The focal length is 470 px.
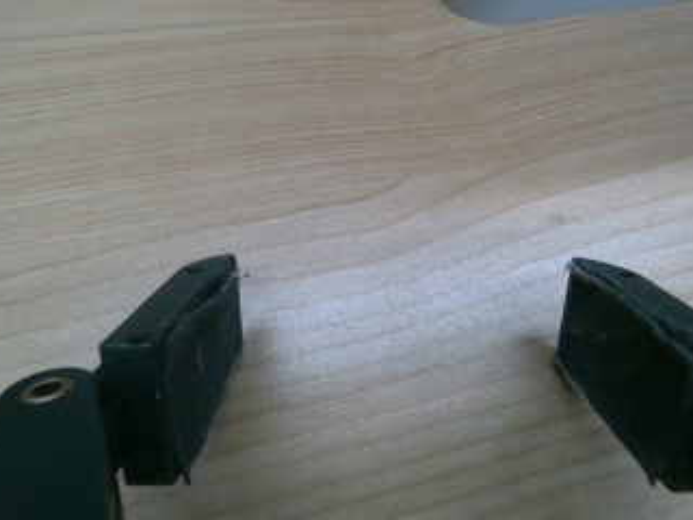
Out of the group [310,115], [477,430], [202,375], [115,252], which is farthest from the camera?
[310,115]

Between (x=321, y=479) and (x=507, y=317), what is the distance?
0.054 meters

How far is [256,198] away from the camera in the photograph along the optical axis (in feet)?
0.415

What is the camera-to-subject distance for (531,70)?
0.149 meters

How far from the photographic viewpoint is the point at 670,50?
0.152 meters

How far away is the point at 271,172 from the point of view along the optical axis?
131 millimetres

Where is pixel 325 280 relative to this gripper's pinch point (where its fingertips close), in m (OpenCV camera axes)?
(-0.017, -0.003, 0.001)

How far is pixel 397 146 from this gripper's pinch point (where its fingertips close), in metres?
0.045

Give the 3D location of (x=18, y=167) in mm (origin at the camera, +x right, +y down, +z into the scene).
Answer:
(-92, -26, 133)

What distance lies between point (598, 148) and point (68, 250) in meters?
0.146

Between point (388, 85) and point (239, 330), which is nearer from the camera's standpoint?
point (239, 330)

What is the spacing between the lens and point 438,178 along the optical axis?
0.128 metres

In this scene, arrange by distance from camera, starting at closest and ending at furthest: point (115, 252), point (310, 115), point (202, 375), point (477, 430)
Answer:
point (202, 375) < point (477, 430) < point (115, 252) < point (310, 115)

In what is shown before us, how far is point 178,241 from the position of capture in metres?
0.120

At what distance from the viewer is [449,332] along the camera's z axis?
0.352 ft

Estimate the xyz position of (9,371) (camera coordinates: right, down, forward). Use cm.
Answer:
(-7.4, 2.5, 10.5)

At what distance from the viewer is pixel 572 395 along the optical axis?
3.93 inches

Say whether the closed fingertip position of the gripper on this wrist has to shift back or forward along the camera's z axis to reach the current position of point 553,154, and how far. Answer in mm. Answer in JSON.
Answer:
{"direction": "forward", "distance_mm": 19}

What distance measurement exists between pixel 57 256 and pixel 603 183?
0.474ft

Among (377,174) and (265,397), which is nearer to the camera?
(265,397)

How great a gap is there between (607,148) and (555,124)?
16 mm

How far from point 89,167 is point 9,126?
32 millimetres

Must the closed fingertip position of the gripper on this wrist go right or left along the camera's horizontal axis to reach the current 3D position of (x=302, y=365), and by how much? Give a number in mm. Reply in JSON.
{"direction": "left", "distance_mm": 22}

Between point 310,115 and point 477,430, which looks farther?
point 310,115

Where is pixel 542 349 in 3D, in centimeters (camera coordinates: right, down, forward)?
(4.4, 2.0, 10.5)

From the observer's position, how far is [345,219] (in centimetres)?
12.3

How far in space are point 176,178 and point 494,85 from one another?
0.100m
